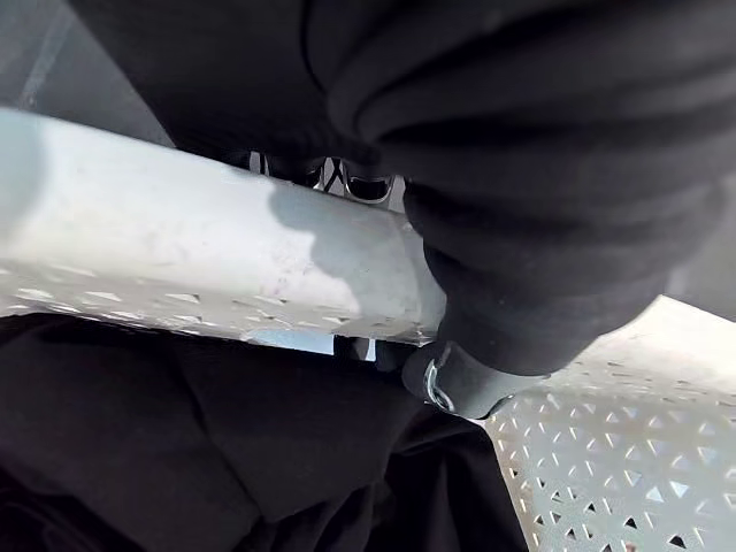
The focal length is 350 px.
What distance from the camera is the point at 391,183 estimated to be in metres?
0.137

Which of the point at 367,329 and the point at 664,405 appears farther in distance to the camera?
the point at 664,405

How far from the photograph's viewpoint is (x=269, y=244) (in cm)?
7.2

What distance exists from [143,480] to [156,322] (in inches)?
2.19

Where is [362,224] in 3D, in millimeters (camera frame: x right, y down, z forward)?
(-4, -14, 78)

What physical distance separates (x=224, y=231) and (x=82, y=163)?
1.01 inches

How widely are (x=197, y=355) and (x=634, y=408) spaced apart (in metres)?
0.228

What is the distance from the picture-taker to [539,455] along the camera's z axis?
0.224m

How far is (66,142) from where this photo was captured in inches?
2.37

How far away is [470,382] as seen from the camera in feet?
0.296

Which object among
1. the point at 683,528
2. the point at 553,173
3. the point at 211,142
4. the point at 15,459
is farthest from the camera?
the point at 683,528

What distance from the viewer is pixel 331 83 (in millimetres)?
54

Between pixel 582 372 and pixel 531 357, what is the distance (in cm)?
8.7

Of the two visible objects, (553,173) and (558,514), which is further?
(558,514)

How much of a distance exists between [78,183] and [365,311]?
0.060 meters

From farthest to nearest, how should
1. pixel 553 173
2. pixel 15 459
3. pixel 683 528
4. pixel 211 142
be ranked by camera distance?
pixel 683 528 → pixel 15 459 → pixel 211 142 → pixel 553 173

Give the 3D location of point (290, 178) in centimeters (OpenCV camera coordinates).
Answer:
(-2.9, -3.6, 11.4)

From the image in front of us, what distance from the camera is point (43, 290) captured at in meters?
0.089

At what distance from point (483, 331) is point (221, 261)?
0.188ft

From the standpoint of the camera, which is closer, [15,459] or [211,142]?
[211,142]

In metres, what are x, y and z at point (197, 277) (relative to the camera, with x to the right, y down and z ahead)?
(-0.038, -0.002, 0.072)

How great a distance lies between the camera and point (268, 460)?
0.409 feet

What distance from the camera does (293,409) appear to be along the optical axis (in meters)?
0.130
